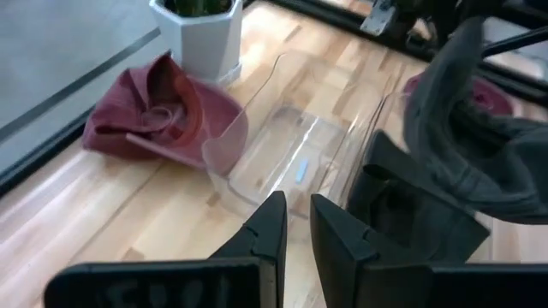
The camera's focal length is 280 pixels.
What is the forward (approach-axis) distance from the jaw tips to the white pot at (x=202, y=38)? about 14.5 in
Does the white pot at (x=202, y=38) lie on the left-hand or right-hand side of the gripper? left
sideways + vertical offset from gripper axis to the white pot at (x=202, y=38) 5.0 in to the left; 3.2 in up
